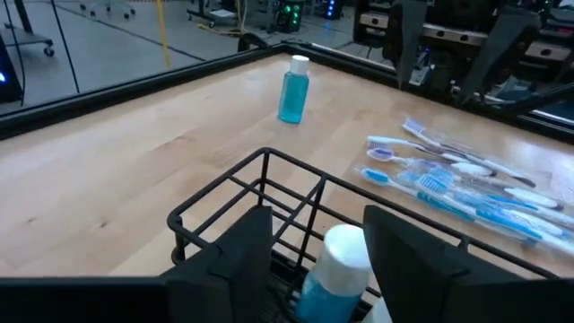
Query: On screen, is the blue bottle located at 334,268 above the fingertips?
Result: no
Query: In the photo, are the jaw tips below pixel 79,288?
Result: no
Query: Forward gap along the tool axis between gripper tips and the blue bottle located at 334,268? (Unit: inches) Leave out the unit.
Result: 0.5
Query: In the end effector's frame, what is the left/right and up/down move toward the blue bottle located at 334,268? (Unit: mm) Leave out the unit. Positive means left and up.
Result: -10, -35
